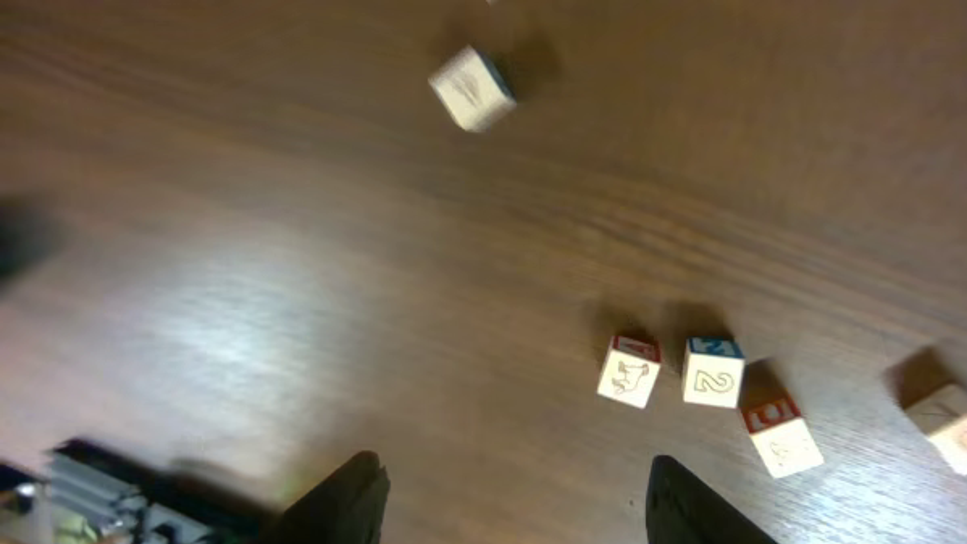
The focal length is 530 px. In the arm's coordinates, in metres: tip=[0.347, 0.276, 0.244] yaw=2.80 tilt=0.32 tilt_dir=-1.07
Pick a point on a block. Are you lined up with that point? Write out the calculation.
Block: pixel (475, 96)
Going straight down, the gripper lands at: (608, 263)
Gap right in the image ~ -0.075 m
Gap up in the image ~ 0.097 m
Image right, in the arm's axes = (cos(yaw), sin(yaw)) = (cos(2.80), sin(2.80)) = (-0.942, 0.335)
Image up, in the arm's axes = (-sin(yaw), cos(yaw)) = (-0.335, -0.942)
Move = gap right * image right + gap up * image up = -0.075 * (-0.942, 0.335) + 0.097 * (-0.335, -0.942) = (0.038, -0.116) m
Goal = tip + move = (0.347, 0.276) + (0.038, -0.116) = (0.385, 0.160) m
Distance to move = sqrt(0.038**2 + (-0.116)**2) = 0.122 m
Lined up (within 0.02 m)? 0.122 >= 0.02, so no
